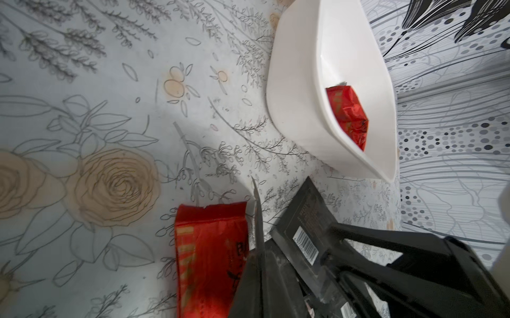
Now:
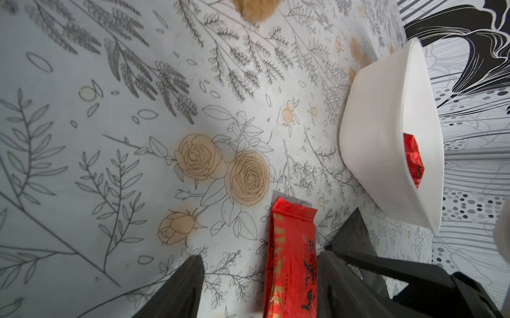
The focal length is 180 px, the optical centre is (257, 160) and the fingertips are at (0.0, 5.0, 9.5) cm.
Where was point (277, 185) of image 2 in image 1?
[176, 184]
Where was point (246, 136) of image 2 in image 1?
[95, 131]
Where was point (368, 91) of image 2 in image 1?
[288, 37]
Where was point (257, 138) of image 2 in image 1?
[121, 130]
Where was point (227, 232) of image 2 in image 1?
[91, 272]
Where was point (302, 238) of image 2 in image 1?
[225, 243]
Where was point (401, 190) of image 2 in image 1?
[343, 150]
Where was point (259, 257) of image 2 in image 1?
[164, 281]
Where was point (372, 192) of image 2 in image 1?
[320, 156]
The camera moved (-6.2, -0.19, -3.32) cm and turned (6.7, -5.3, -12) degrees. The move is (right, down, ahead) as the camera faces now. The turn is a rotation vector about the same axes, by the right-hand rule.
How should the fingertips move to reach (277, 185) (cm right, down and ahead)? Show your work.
Same point in image 1: (176, 184)
Lens distortion: small
Without the rotation = (176, 184) rotated by (-6.7, 5.3, 12) degrees = (189, 189)
Disparity in x = 189 - 277 = -88 px
Pixels from centre = 189 - 257 = -68 px
Depth = (focal length * move right - pixels from centre * move ahead) / disparity = (180 * (-6.2) - (-68) * (-3.32)) / (-88) = (-1116 - 225.76) / (-88) = -1341.76 / (-88) = 15.2 cm
Right of the camera = (x - centre x) * depth / focal length = (277 - 257) * 15.2 / 180 = 1.7 cm
Down from the camera = (y - centre y) * depth / focal length = (185 - 160) * 15.2 / 180 = 2.1 cm
From the fingertips = (right, down, depth) - fingertips = (1.7, 2.1, 15.2) - (0.0, 5.0, 9.5) = (1.7, -2.9, 5.7) cm
Between the fingers? no
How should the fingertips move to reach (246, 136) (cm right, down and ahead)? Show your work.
Same point in image 1: (95, 131)
Lens distortion: small
Without the rotation = (95, 131) rotated by (-6.7, 5.3, 12) degrees = (132, 125)
Disparity in x = 132 - 246 = -114 px
Pixels from centre = 132 - 257 = -125 px
Depth = (focal length * move right - pixels from centre * move ahead) / disparity = (180 * (-6.2) - (-125) * (-3.32)) / (-114) = (-1116 - 415) / (-114) = -1531 / (-114) = 13.4 cm
Right of the camera = (x - centre x) * depth / focal length = (246 - 257) * 13.4 / 180 = -0.8 cm
Down from the camera = (y - centre y) * depth / focal length = (136 - 160) * 13.4 / 180 = -1.8 cm
From the fingertips = (right, down, depth) - fingertips = (-0.8, -1.8, 13.4) - (0.0, 5.0, 9.5) = (-0.8, -6.8, 3.9) cm
Between the fingers? no
